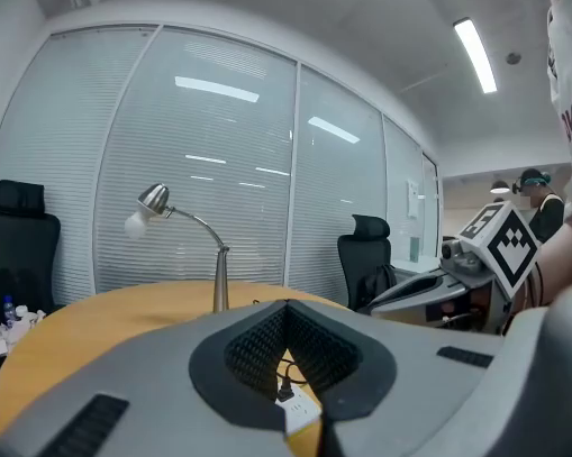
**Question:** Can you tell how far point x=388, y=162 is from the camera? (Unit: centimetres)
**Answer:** ~150.5 centimetres

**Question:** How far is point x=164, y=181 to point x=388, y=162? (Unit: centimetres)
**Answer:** ~187.8 centimetres

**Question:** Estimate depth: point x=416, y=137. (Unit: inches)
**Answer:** ~75.8 inches

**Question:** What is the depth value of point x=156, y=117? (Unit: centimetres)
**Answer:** ~65.6 centimetres

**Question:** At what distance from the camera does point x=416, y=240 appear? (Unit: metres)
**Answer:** ~1.424 metres

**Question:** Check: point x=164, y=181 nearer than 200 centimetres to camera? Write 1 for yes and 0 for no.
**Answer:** 1

